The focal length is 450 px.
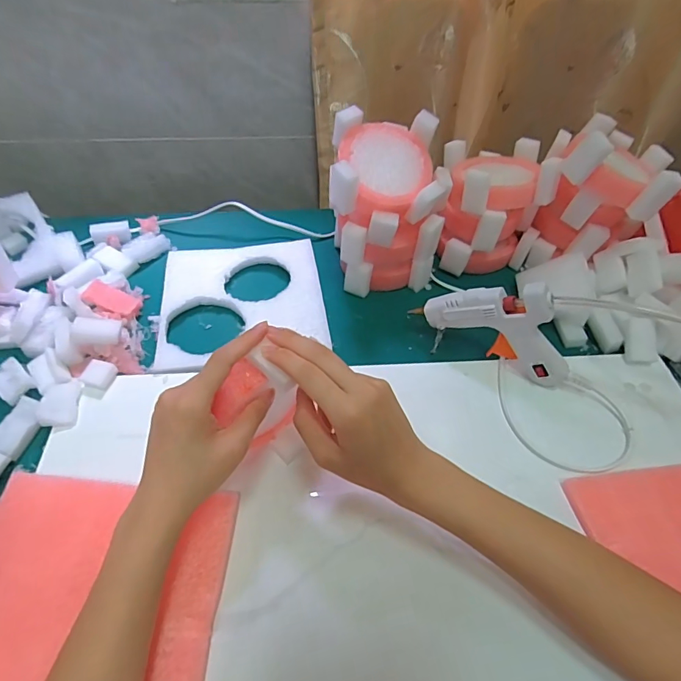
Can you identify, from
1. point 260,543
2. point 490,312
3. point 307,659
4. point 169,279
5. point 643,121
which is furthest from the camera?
point 643,121

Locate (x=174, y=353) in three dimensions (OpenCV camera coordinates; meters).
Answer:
(-0.167, 0.013, 0.455)

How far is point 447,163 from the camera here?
0.55m

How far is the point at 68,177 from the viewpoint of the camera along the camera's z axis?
0.71 m

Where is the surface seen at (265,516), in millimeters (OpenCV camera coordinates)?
(-59, 139, 359)

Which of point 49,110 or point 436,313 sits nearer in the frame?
point 436,313

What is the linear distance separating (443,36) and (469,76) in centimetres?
7.7

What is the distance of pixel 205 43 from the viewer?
0.60 m

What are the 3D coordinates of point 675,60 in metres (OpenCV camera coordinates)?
(0.444, -0.370, 0.600)

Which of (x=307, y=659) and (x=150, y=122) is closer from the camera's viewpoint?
(x=307, y=659)

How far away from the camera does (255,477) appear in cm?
37.7

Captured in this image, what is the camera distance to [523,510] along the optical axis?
11.88 inches

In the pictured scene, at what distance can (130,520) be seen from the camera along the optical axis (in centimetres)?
27.8

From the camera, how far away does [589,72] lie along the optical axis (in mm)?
654

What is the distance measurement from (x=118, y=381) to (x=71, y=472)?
0.09 m

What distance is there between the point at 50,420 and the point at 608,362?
0.53 meters

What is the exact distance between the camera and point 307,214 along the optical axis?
0.63 m

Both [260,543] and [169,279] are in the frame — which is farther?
[169,279]

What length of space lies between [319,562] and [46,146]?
2.311 feet

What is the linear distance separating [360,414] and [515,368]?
242 mm

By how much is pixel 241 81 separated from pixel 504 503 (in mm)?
635

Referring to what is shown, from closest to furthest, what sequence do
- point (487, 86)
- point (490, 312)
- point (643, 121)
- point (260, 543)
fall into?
point (260, 543) < point (490, 312) < point (487, 86) < point (643, 121)

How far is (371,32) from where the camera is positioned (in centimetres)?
59.4
